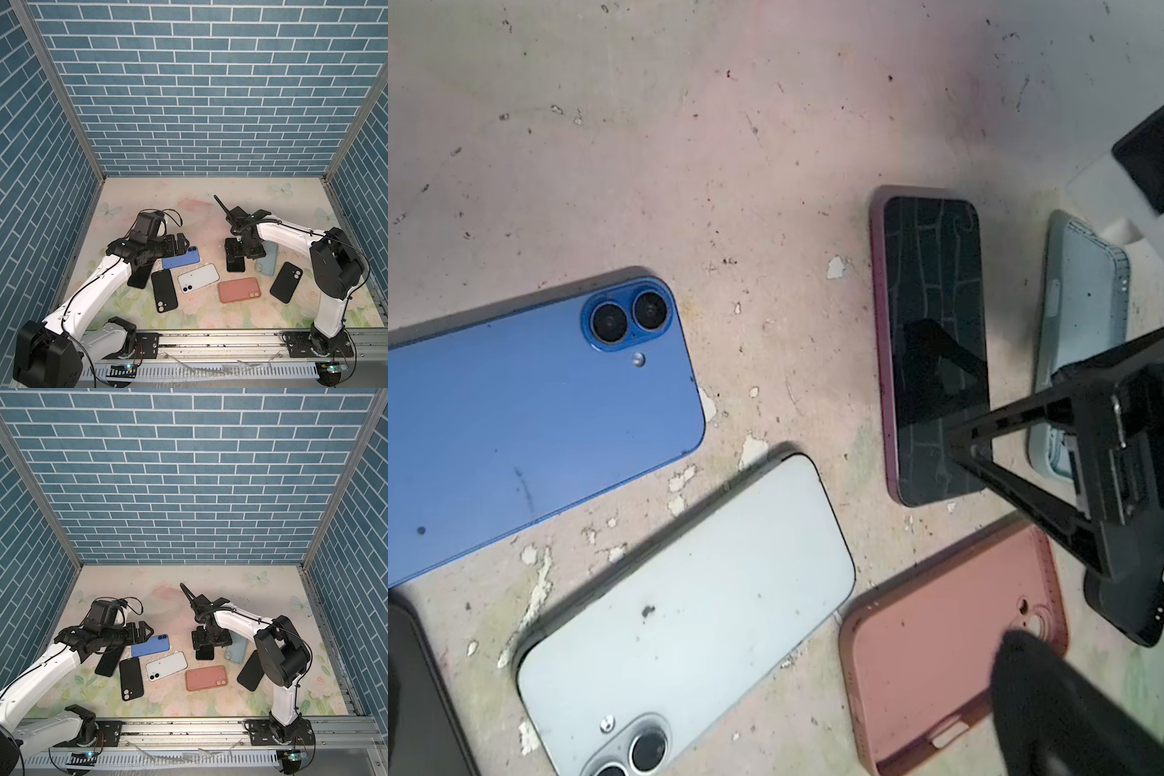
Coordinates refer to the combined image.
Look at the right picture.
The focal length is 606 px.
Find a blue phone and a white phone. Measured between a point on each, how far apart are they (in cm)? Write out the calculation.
Blue phone: at (485, 431), depth ≈ 21.4 cm
White phone: at (693, 619), depth ≈ 24.6 cm
Difference across the image ≈ 10.7 cm
Depth difference = 24.6 - 21.4 = 3.2 cm
Straight-line distance = √(difference across the image² + depth difference²) = √(10.7² + 3.2²) = 11.2 cm
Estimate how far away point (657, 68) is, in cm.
26.4
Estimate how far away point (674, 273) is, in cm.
26.1
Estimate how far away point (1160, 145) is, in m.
0.210
